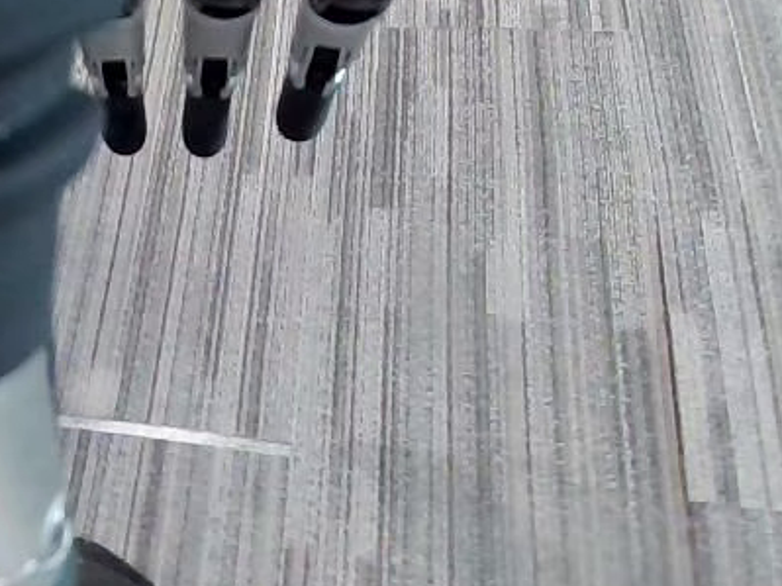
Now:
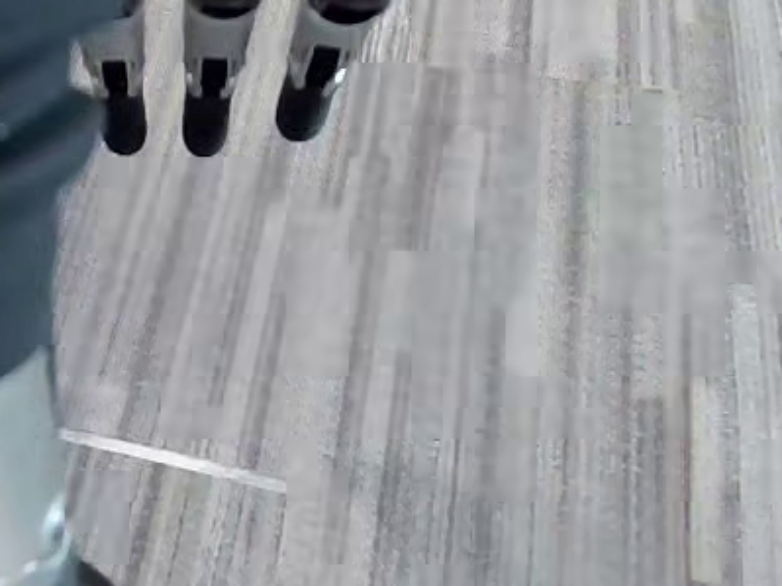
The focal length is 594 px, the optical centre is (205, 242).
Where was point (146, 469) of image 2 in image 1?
[147, 446]
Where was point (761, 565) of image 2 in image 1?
[753, 477]
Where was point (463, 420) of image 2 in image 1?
[454, 367]
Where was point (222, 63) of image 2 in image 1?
on the gripper
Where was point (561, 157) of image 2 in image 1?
[526, 106]
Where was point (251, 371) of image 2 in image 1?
[243, 341]
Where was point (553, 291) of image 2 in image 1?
[529, 235]
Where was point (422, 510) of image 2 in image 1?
[421, 458]
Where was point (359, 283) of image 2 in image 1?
[341, 245]
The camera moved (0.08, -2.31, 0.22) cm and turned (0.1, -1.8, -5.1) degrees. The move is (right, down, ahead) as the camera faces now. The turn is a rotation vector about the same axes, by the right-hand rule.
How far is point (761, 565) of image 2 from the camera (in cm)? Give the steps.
Match in image 1: (753, 477)
Lens distortion: too large to triangulate
Estimated depth ~ 44.0 cm
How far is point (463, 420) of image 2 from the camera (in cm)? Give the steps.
Match in image 1: (454, 367)
Lens distortion: small
Corrected for the turn = (454, 367) rotated by (-0.1, 1.8, 5.1) degrees = (464, 393)
Disparity in y = 393 - 420 = -27 px
Pixels from centre = 393 - 242 = 151 px
Depth = (focal length * move down - pixels from centre * move ahead) / disparity = (594 * (-2.31) - 151 * 0.22) / (-27) = (-1372.14 - 33.22) / (-27) = -1405.36 / (-27) = 52.1 cm
